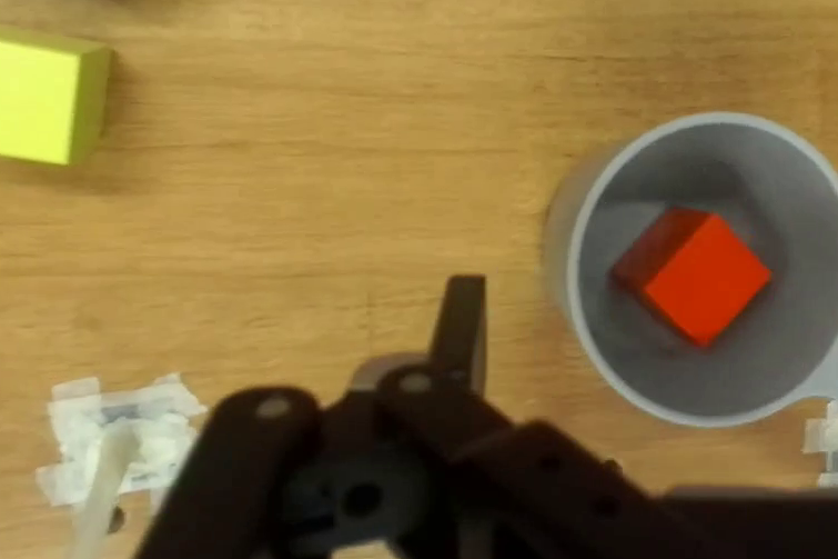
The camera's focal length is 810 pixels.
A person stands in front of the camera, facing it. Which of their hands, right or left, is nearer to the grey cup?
left
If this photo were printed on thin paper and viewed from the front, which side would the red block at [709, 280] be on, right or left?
right
